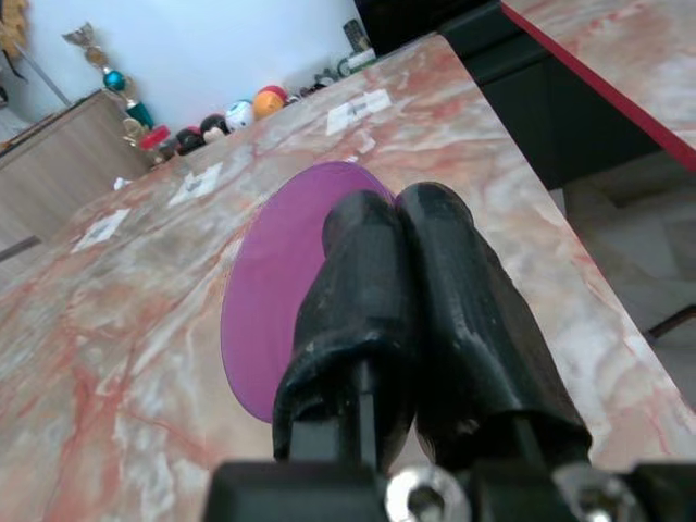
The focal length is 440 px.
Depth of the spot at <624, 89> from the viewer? 358 mm
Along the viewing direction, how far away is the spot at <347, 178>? 142 mm
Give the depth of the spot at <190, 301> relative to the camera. 447 mm
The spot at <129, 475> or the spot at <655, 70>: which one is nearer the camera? the spot at <129, 475>
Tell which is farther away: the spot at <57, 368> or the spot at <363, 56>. the spot at <363, 56>
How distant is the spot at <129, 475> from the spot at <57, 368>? 235 mm
